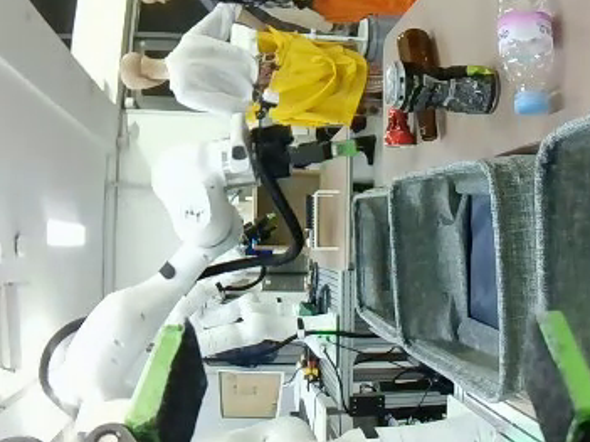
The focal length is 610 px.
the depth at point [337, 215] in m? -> It's about 2.55 m away.
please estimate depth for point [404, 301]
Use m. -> It's about 0.76 m away.
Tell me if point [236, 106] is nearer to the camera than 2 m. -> No.
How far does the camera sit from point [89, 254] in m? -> It's roughly 5.05 m from the lens.
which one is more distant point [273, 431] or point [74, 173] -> Farther: point [74, 173]
